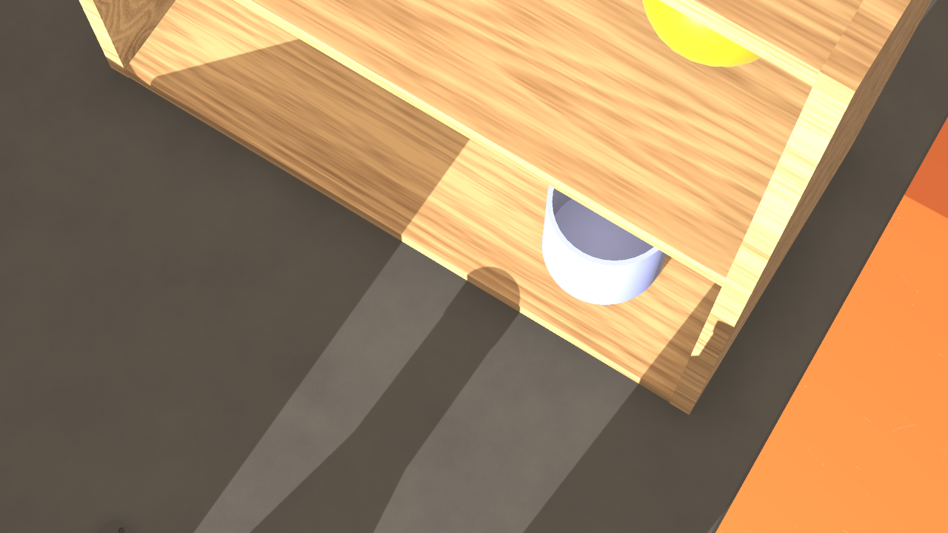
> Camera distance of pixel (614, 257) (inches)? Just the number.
43.9
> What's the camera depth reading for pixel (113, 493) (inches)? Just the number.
43.0
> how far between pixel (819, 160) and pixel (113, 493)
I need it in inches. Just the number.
21.9
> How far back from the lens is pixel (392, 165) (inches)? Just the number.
44.7
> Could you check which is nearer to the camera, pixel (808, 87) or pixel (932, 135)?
pixel (808, 87)
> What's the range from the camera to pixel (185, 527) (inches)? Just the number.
42.7
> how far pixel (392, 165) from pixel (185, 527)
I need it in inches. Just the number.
9.9
